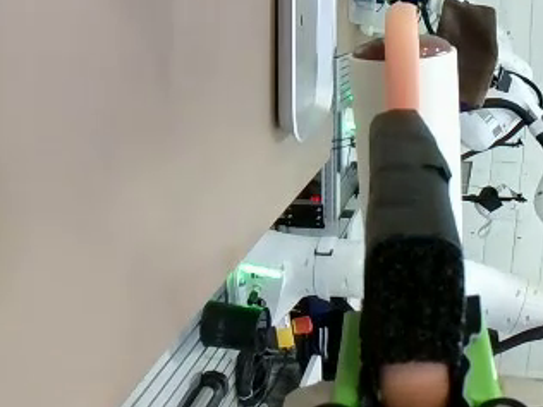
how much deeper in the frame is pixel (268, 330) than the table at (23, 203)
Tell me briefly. Roughly 81.0 cm.
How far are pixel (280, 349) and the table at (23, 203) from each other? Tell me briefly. Somewhere around 101.9 cm.
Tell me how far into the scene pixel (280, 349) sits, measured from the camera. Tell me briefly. Estimated at 131.2 cm.
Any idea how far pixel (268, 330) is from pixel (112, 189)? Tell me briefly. ~75.7 cm
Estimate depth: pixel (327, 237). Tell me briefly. I'd estimate 115.3 cm.
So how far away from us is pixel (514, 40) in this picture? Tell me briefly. The camera is 359.7 cm from pixel (514, 40).
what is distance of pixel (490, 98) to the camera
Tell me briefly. The depth is 108.2 cm.
